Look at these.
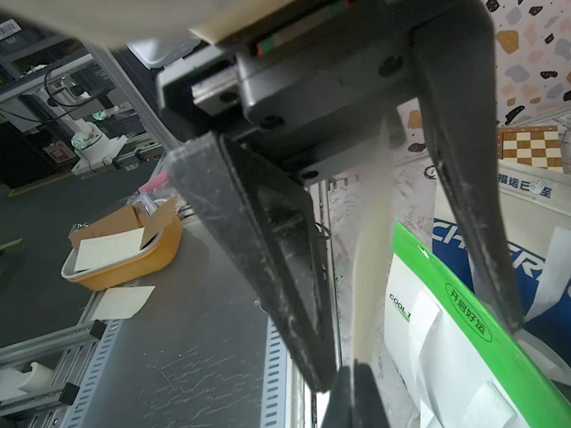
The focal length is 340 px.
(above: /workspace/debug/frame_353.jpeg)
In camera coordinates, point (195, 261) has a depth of 32.4 inches.
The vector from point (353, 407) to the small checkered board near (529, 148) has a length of 27.3 inches.
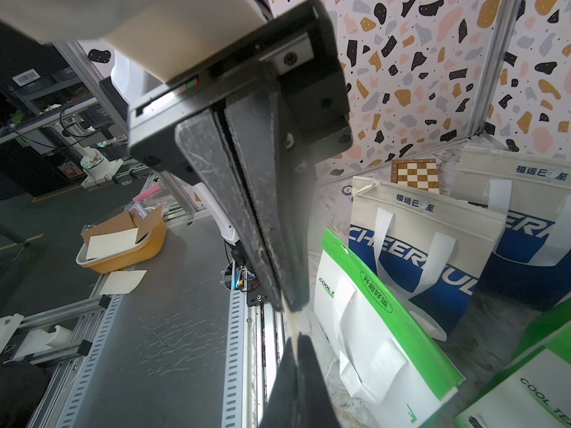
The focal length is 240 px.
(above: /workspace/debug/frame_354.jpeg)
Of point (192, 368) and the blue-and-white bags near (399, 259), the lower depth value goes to the blue-and-white bags near (399, 259).
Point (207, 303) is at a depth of 24.3 inches.
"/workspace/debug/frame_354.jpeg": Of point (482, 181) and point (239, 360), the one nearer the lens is point (482, 181).
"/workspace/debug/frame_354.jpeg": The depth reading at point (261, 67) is 3.6 inches.
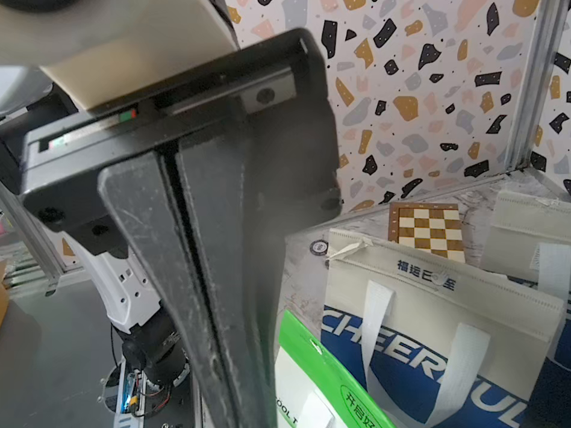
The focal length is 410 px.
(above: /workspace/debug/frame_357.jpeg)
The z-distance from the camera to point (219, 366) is 3.7 inches.
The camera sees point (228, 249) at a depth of 3.9 inches.
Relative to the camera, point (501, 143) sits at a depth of 35.6 inches.
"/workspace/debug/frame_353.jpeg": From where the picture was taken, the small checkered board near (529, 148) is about 22.5 inches away.
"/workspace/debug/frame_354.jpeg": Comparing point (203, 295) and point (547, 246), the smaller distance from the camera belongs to point (547, 246).
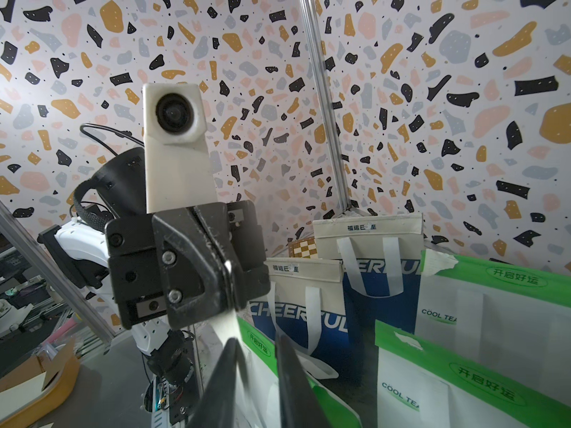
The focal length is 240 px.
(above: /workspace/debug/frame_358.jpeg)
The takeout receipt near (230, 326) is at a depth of 3.7 inches.
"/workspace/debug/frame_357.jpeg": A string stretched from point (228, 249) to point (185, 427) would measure 20.6 inches.
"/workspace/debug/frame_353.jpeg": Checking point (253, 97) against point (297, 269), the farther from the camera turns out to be point (297, 269).
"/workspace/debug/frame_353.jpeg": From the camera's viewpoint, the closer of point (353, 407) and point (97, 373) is point (353, 407).
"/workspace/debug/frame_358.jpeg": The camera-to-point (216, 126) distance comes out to 30.0 inches.
